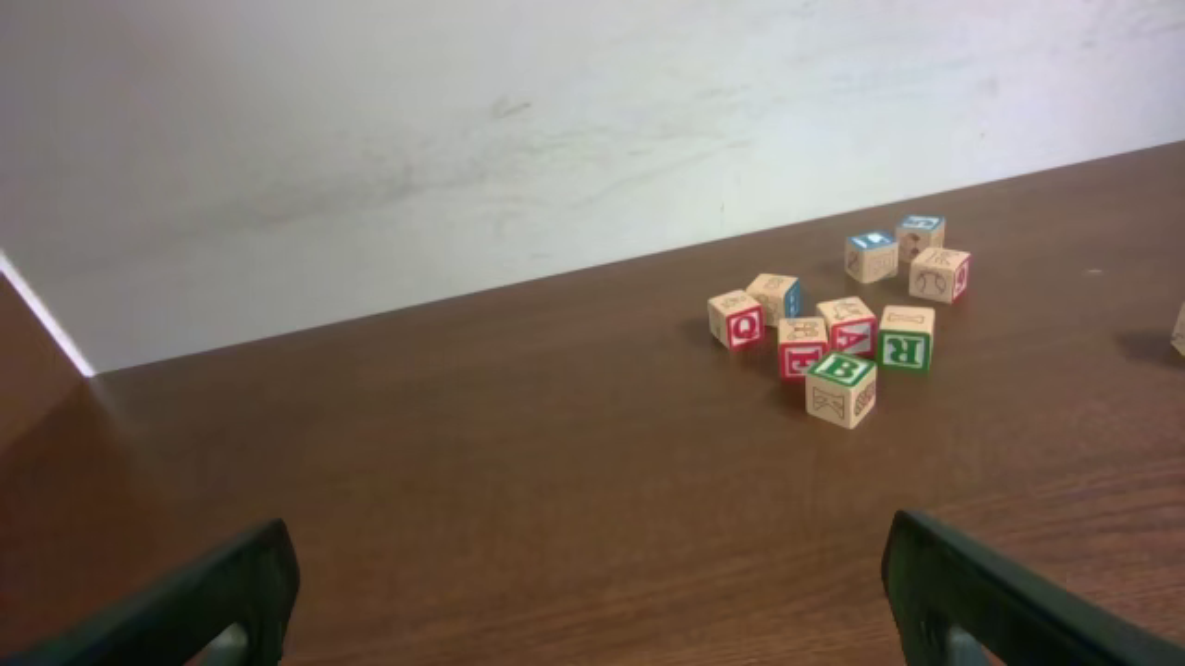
In top-left-origin pixel coordinates, would checking whether the y of the pale block at x=841, y=378 exceeds the y of the beige block at x=939, y=269 return true? Format: JSON Answer: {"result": "yes"}
If a scanner read this picture from top to bottom, which of the beige block at x=939, y=269 or the pale block at x=841, y=378 would get scanned first? Format: JSON Answer: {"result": "the beige block"}
